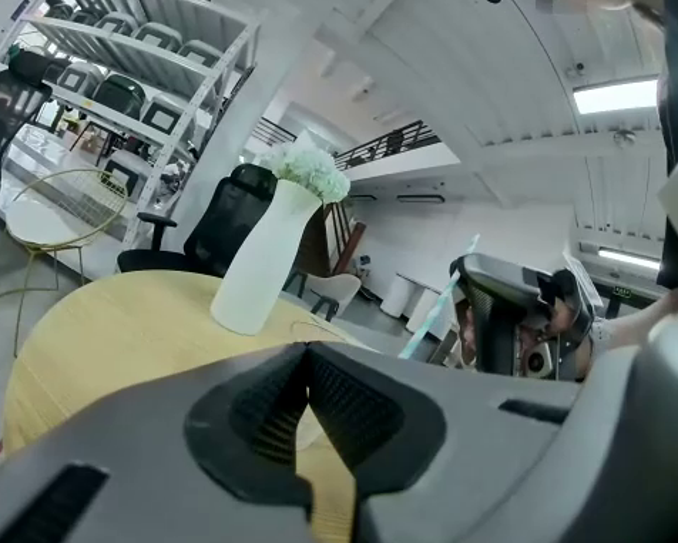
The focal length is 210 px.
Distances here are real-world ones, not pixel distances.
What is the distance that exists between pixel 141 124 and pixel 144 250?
2.133 feet

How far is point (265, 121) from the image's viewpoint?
17.413 ft

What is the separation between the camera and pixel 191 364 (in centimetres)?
19.0

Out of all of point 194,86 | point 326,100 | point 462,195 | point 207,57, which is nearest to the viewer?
point 207,57

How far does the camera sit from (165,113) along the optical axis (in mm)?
737

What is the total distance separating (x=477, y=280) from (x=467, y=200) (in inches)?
174.42

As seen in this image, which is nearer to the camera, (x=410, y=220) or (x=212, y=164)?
(x=212, y=164)

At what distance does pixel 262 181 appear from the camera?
112.2 centimetres

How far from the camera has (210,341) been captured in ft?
0.796

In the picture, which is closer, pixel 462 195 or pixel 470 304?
pixel 470 304

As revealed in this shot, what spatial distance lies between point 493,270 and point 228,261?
3.997 feet

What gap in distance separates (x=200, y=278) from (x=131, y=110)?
4.201ft

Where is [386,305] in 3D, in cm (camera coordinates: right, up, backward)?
(90.0, -64.9, -412.1)

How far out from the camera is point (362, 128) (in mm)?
5910

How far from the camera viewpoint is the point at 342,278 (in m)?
1.673

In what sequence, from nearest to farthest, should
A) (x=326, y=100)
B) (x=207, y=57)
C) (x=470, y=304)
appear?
(x=470, y=304) < (x=207, y=57) < (x=326, y=100)

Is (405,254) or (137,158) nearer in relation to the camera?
(137,158)

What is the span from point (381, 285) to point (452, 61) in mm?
4033

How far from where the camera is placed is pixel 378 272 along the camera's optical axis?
493.9 centimetres

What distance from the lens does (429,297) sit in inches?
134.48

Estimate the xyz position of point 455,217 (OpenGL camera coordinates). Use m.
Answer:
(2.229, 0.963, -3.861)

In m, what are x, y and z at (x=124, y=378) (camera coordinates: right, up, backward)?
(-0.173, -0.100, -0.122)

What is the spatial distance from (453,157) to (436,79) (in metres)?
1.272
